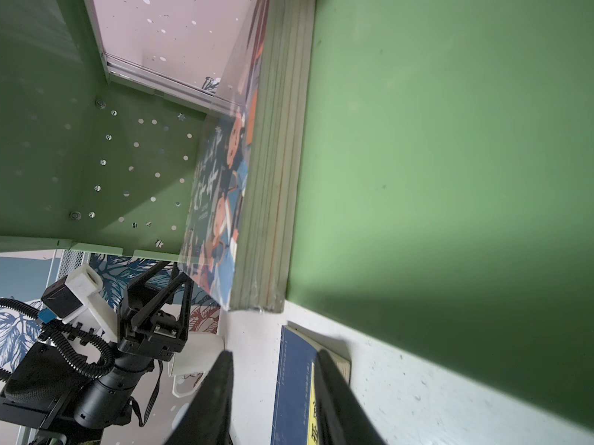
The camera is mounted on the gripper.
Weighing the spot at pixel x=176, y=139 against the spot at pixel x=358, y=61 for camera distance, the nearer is the spot at pixel x=358, y=61.
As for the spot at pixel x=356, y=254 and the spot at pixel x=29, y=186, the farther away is the spot at pixel x=29, y=186.
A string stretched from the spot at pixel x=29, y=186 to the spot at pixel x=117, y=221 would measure nine centimetres.
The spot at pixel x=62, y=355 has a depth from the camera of twenty-six centimetres.
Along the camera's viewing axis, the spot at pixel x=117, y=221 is twenty-eight centimetres out.
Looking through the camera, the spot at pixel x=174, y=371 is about fifty centimetres away.
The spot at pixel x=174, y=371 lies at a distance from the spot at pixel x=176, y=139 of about forty-four centimetres.
